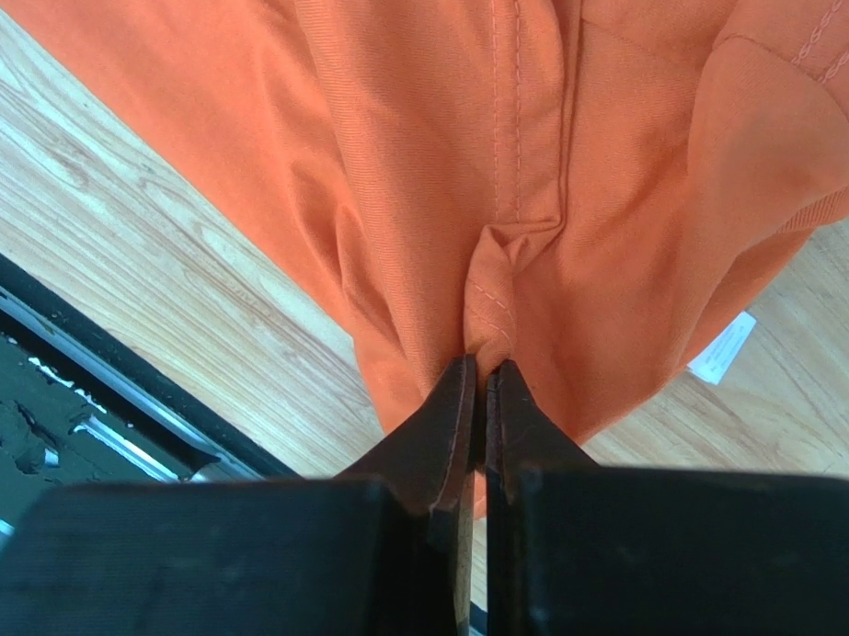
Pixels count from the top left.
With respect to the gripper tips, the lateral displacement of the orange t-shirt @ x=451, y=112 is 0.7 cm left.
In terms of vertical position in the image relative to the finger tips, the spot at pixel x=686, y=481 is further down.
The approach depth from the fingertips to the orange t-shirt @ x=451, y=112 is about 6.6 cm.
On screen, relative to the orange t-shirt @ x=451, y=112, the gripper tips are lower.
